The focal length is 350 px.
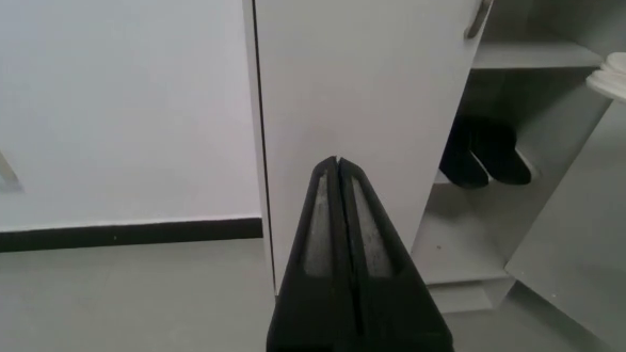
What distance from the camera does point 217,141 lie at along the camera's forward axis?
709 millimetres

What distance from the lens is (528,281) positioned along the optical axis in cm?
64.7

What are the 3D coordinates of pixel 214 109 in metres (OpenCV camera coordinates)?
(-0.186, -0.126, 0.665)

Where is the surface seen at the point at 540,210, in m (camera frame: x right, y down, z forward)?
(0.389, 0.060, 0.598)

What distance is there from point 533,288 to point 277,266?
18.94 inches

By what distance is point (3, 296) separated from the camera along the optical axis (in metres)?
0.759

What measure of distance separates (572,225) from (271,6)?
1.810 ft

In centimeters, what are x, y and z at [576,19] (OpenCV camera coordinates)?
(39.0, -23.1, 52.3)

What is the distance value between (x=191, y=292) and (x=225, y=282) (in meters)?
0.077

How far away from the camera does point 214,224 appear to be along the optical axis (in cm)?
84.2

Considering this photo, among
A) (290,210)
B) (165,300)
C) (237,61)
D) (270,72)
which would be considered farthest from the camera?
(165,300)

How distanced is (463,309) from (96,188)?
2.767ft

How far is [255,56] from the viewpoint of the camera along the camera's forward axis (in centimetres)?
34.0

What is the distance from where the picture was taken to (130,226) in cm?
81.8

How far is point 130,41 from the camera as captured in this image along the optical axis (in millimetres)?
575

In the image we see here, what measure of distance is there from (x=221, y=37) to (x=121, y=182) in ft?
1.286

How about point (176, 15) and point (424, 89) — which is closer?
point (424, 89)

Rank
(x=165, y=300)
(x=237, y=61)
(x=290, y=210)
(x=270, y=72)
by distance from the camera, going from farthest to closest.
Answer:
(x=165, y=300)
(x=237, y=61)
(x=290, y=210)
(x=270, y=72)

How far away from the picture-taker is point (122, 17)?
55.3 centimetres

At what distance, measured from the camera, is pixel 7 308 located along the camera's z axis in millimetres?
738

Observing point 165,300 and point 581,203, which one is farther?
point 165,300

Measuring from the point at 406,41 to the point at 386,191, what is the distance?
0.674 ft

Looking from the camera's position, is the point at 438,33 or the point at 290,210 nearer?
the point at 438,33
